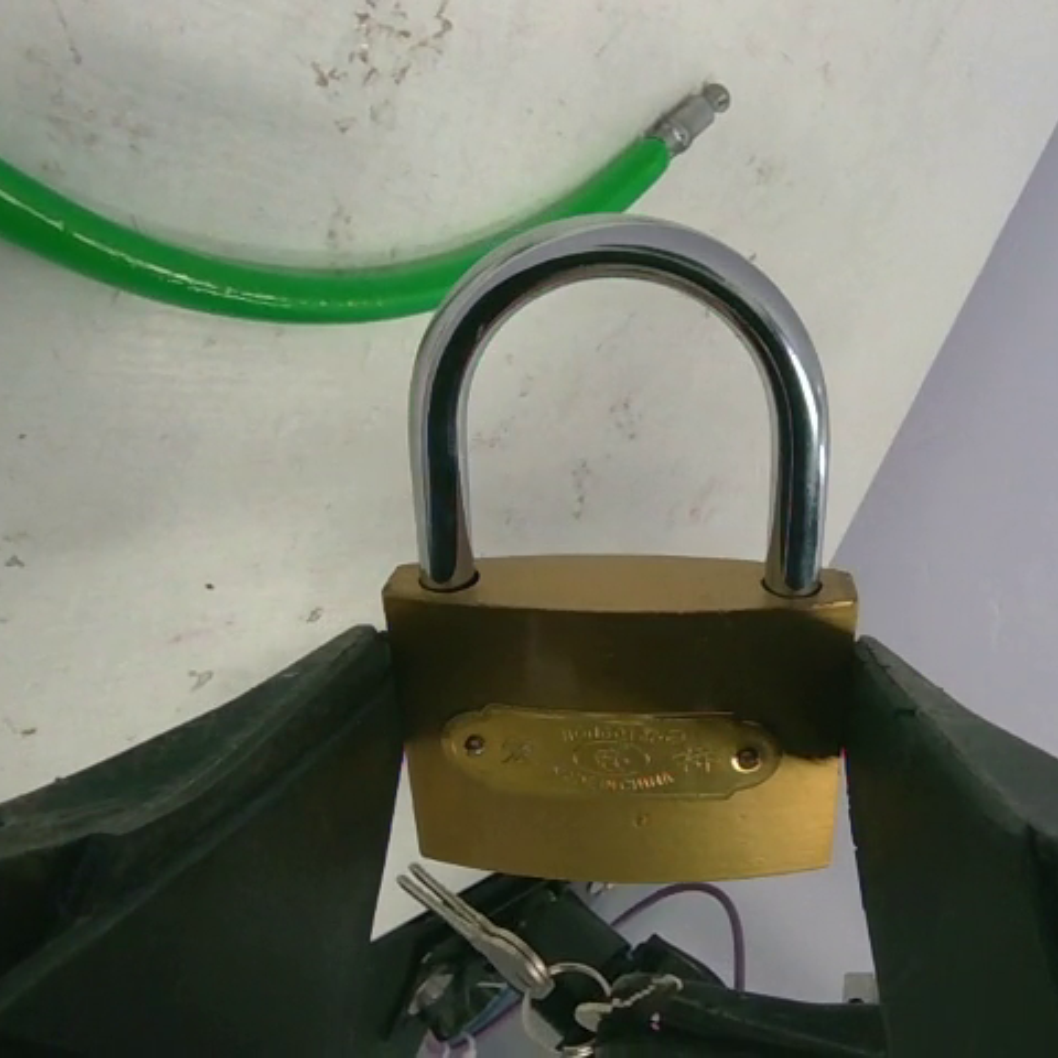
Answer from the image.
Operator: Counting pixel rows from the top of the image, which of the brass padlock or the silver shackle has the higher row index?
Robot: The brass padlock.
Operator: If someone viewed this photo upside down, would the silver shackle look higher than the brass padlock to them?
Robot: No.
